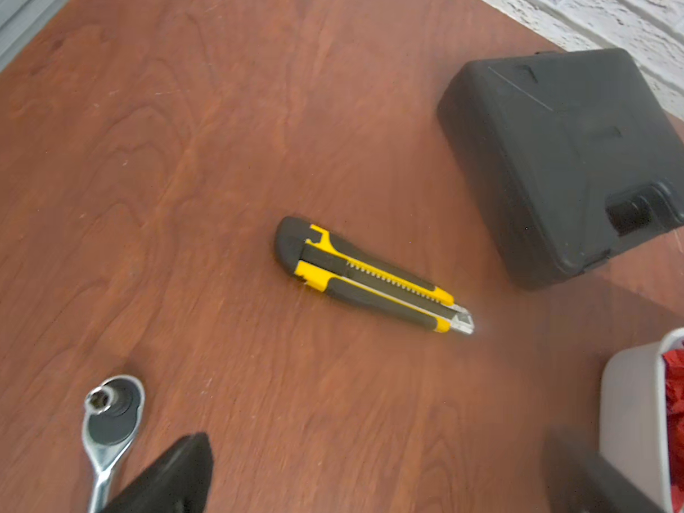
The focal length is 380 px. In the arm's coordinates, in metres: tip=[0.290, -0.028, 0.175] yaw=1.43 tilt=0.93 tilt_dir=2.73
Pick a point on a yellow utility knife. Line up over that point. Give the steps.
Yellow utility knife: pixel (318, 256)
Spot straight below the gripper: (291, 421)
Error right in the image ~ 0.007 m
Error up in the image ~ 0.099 m
Image right, in the arm's axes = (cos(yaw), sin(yaw)) = (cos(1.43), sin(1.43)) = (0.140, 0.990)
Image up, in the arm's axes = (-sin(yaw), cos(yaw)) = (-0.990, 0.140)
Move = error right * image right + error up * image up = 0.007 * (0.140, 0.990) + 0.099 * (-0.990, 0.140) = (-0.097, 0.021) m
Target = tip + move = (0.290, -0.028) + (-0.097, 0.021) = (0.193, -0.007) m
Distance to move = sqrt((-0.097)**2 + 0.021**2) = 0.099 m
Already lined up (within 0.02 m)? 0.099 >= 0.02, so no
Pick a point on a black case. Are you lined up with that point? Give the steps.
Black case: pixel (580, 170)
Spot straight below the gripper: (291, 421)
Error right in the image ~ 0.216 m
Error up in the image ~ 0.178 m
Image right, in the arm's axes = (cos(yaw), sin(yaw)) = (cos(1.43), sin(1.43)) = (0.140, 0.990)
Image up, in the arm's axes = (-sin(yaw), cos(yaw)) = (-0.990, 0.140)
Move = error right * image right + error up * image up = 0.216 * (0.140, 0.990) + 0.178 * (-0.990, 0.140) = (-0.146, 0.239) m
Target = tip + move = (0.290, -0.028) + (-0.146, 0.239) = (0.144, 0.211) m
Distance to move = sqrt((-0.146)**2 + 0.239**2) = 0.280 m
Lined up (within 0.02 m)? 0.280 >= 0.02, so no
